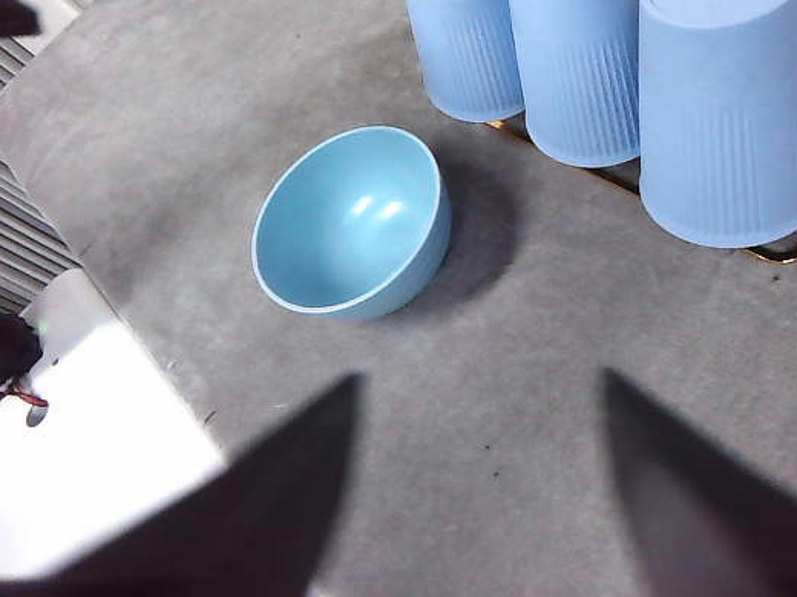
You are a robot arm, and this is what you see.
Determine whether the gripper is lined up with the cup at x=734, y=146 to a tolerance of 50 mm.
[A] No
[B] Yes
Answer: A
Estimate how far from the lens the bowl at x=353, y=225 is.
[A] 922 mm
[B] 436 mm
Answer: B
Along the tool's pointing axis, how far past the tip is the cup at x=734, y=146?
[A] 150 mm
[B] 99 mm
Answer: A
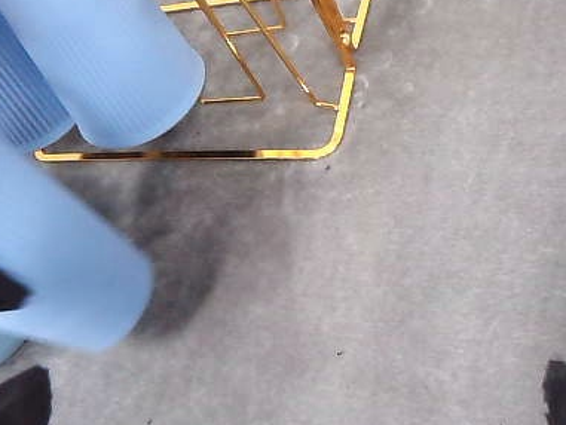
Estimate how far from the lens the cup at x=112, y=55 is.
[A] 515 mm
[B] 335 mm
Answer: B
